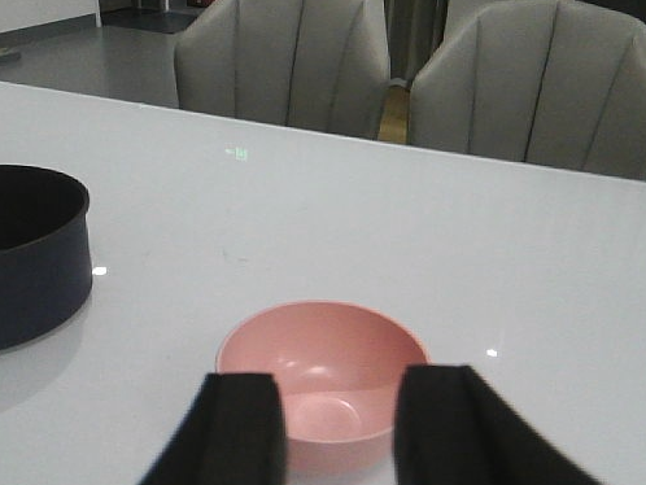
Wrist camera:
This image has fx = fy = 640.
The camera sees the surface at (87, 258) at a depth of 53 centimetres.
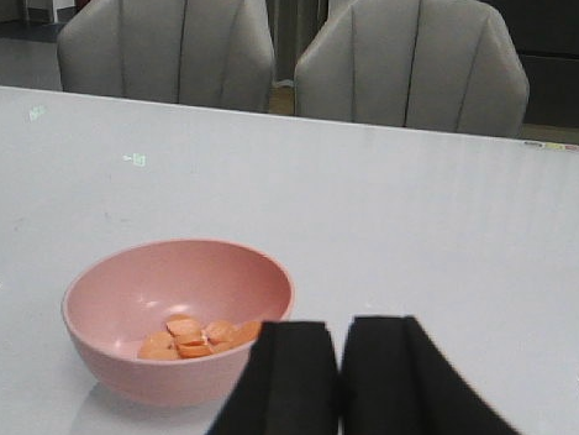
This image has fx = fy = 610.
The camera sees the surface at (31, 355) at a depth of 41 centimetres.
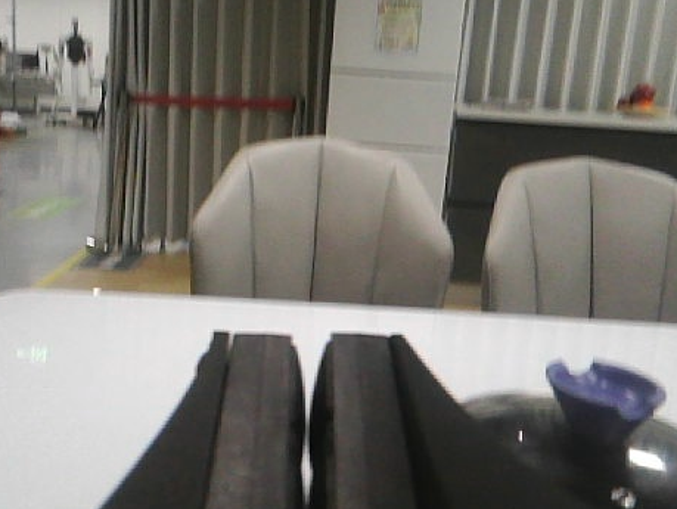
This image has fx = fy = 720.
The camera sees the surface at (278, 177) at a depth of 137 centimetres.
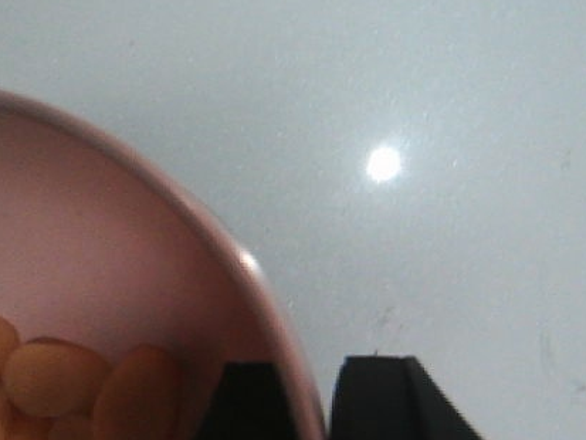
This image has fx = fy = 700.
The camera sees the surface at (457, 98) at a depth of 36 centimetres.
